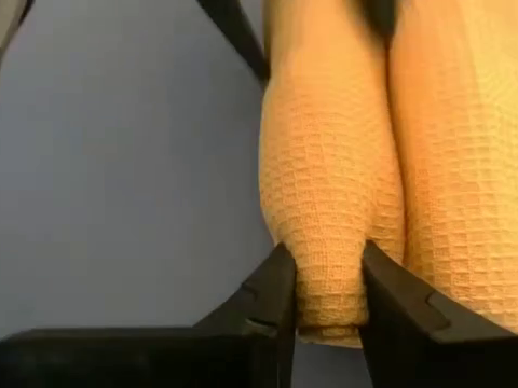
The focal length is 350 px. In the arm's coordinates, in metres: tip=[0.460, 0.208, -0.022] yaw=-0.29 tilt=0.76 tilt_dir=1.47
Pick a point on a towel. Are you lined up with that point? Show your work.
Towel: pixel (329, 166)
Going straight down, the gripper lands at: (329, 254)
Offset right in the picture: about 0.003 m
Offset up in the picture: about 0.020 m
Picture right, in the arm's axes = (cos(yaw), sin(yaw)) = (cos(-0.29), sin(-0.29)) = (0.958, -0.286)
Picture up, in the arm's axes = (-sin(yaw), cos(yaw)) = (0.286, 0.958)
Move = offset right * picture right + offset up * picture up = 0.003 * (0.958, -0.286) + 0.020 * (0.286, 0.958) = (0.009, 0.018) m
Goal = tip + move = (0.460, 0.208) + (0.009, 0.018) = (0.469, 0.226) m
Length of the move = sqrt(0.009^2 + 0.018^2) = 0.02012 m
Lined up (within 0.02 m)? 0.02012 >= 0.02, so no
